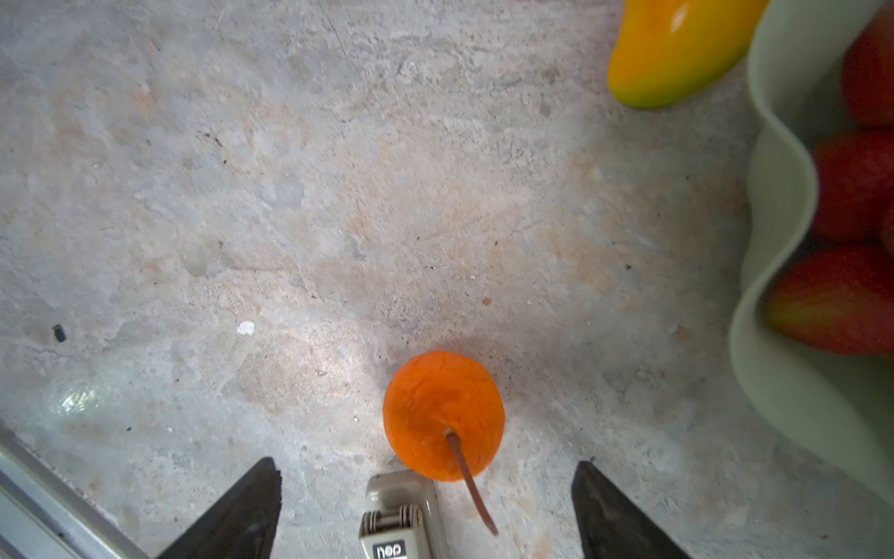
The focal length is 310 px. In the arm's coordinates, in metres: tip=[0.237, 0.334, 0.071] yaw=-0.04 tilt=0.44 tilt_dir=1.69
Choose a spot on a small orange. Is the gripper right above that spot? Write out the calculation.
Small orange: at (443, 411)
Spot straight below the gripper: (443, 432)
Offset right in the image ≈ 0.000 m
Offset up in the image ≈ 0.007 m
Image right, in the arm's axes = (cos(yaw), sin(yaw)) = (cos(-0.04), sin(-0.04)) = (0.999, -0.040)
Image up, in the arm's axes = (-sin(yaw), cos(yaw)) = (0.040, 0.999)
Move = offset right * image right + offset up * image up = 0.000 * (0.999, -0.040) + 0.007 * (0.040, 0.999) = (0.000, 0.007) m
Target = tip + move = (0.237, 0.334) + (0.000, 0.007) = (0.237, 0.341) m
Length of the move = sqrt(0.000^2 + 0.007^2) = 0.007 m
Lined up (within 0.02 m)? 0.007 < 0.02, so yes
